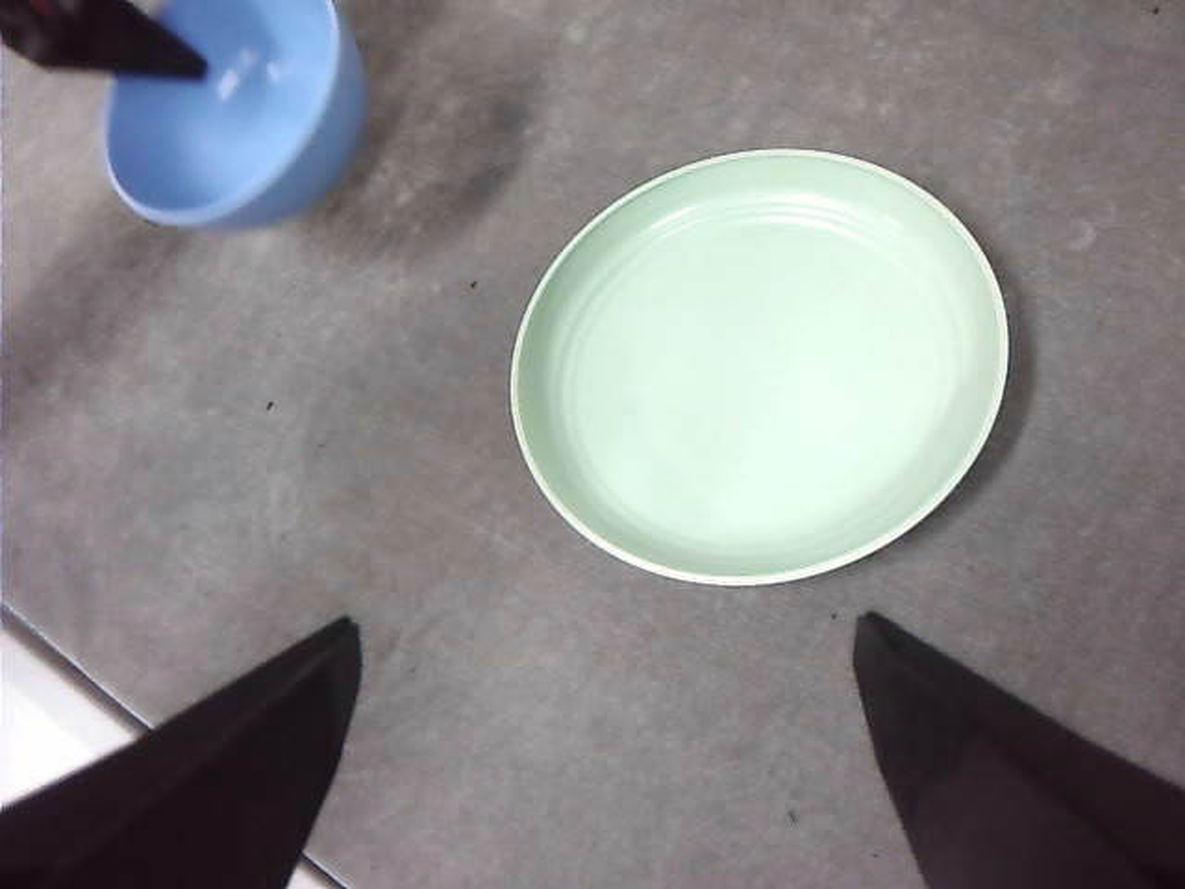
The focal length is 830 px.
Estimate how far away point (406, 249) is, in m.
0.45
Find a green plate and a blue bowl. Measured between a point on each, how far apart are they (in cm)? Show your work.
Green plate: at (760, 362), depth ≈ 36.0 cm
Blue bowl: at (232, 102), depth ≈ 45.5 cm
Offset across the image ≈ 30.8 cm
Depth offset = 45.5 − 36.0 = 9.5 cm
Distance = √(offset across the image² + depth offset²) = √(30.8² + 9.5²) = 32.2 cm
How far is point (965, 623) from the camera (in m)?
0.30
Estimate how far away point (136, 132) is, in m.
0.43
